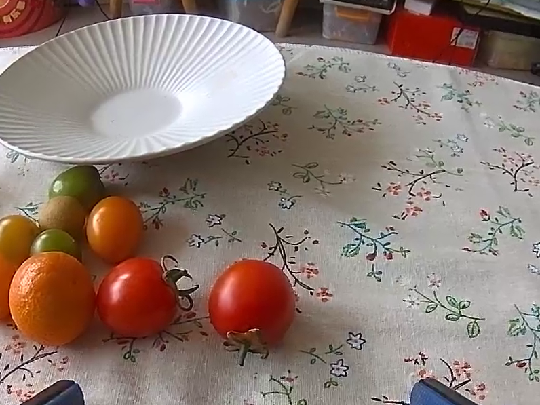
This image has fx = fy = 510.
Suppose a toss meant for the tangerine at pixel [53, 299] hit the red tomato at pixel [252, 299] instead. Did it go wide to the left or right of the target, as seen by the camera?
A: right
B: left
A: right
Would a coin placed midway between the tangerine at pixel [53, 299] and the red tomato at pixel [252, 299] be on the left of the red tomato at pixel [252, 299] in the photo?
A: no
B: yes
B: yes
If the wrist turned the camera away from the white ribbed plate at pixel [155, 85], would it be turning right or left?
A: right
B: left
A: right
